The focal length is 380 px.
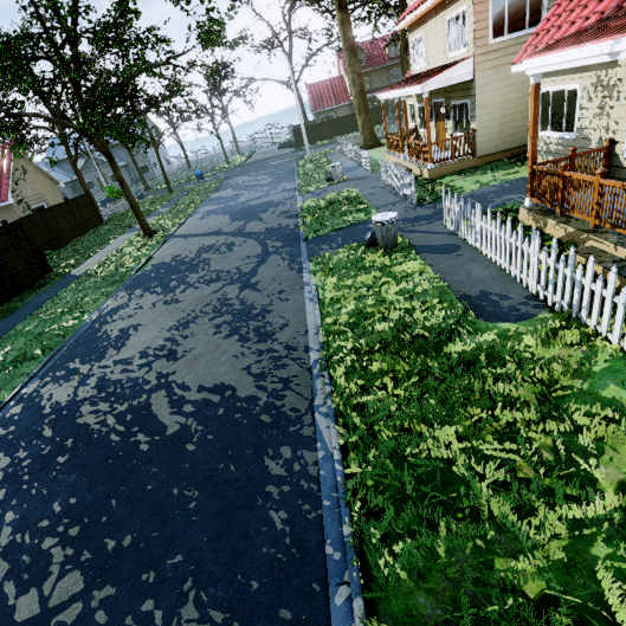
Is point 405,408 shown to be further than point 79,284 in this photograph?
No

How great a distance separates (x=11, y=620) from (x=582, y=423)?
662 centimetres

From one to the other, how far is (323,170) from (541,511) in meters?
25.2

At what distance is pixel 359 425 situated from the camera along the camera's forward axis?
16.9ft

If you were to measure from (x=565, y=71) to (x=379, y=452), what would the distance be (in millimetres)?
12562

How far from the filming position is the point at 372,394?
5.60 metres

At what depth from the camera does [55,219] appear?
23.2 metres

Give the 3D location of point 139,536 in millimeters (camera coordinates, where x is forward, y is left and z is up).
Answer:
(4429, 2094, -2692)

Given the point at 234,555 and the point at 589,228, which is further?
the point at 589,228

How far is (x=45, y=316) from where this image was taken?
40.9ft

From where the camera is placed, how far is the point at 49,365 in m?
9.33

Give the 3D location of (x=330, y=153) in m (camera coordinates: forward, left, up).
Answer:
(34.55, -1.55, 14.35)

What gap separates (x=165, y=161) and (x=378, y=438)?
228 feet

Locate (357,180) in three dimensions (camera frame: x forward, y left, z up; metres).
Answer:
(20.03, -2.32, 6.90)

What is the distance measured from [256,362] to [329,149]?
1357 inches

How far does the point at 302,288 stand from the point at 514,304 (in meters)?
4.92

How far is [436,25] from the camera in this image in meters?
16.8

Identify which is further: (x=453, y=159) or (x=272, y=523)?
(x=453, y=159)

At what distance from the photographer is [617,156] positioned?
8878 millimetres

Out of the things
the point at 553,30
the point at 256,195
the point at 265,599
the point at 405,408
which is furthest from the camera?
the point at 256,195

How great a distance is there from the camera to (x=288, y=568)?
3756 millimetres

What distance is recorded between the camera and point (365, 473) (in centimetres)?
445

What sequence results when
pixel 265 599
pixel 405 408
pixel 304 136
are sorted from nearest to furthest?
pixel 265 599 → pixel 405 408 → pixel 304 136
